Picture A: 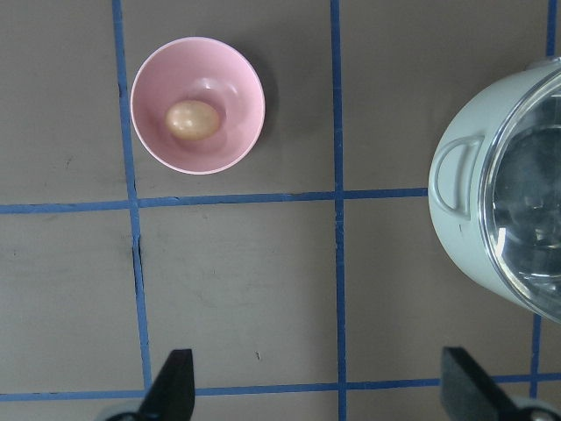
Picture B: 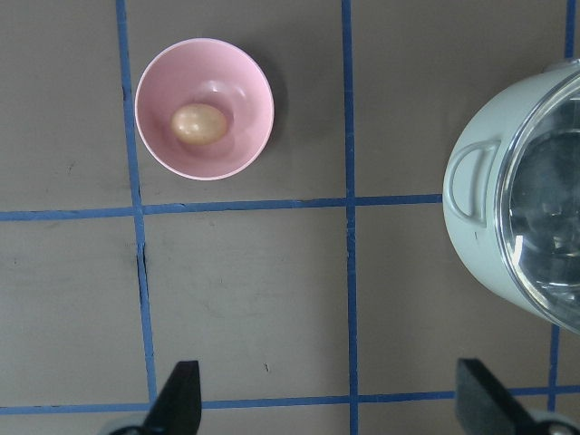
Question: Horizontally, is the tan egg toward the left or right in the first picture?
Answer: left

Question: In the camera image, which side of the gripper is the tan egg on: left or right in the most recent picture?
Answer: left

